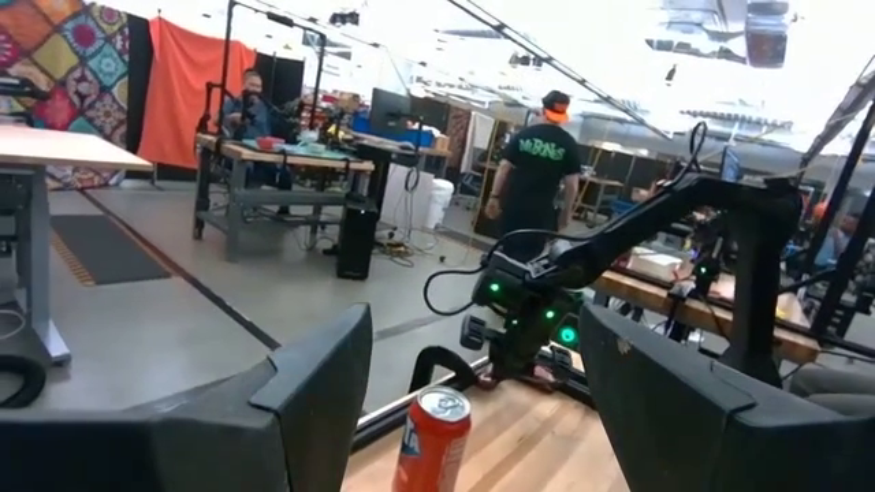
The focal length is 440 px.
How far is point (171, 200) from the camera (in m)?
4.75
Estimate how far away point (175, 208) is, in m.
4.50
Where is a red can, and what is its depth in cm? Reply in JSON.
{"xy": [439, 416], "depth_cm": 43.4}
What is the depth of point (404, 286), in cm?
374.0
